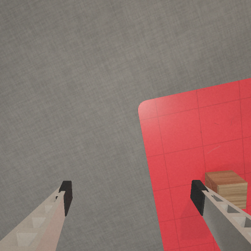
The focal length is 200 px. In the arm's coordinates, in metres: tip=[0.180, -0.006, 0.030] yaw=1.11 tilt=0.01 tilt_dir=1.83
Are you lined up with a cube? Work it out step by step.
Cube: at (228, 186)
Spot straight below the gripper: (124, 148)
Offset right in the image ≈ 0.112 m
Offset up in the image ≈ -0.034 m
Image right, in the arm's axes = (cos(yaw), sin(yaw)) = (cos(1.11), sin(1.11)) = (0.445, 0.896)
Image up, in the arm's axes = (-sin(yaw), cos(yaw)) = (-0.896, 0.445)
Move = offset right × image right + offset up × image up = 0.112 × (0.445, 0.896) + (-0.034) × (-0.896, 0.445) = (0.080, 0.085) m
Goal = tip + move = (0.180, -0.006) + (0.080, 0.085) = (0.260, 0.079) m
Length of the move = √(0.080² + 0.085²) = 0.117 m
Lined up (within 0.02 m)? 0.117 ≥ 0.02, so no
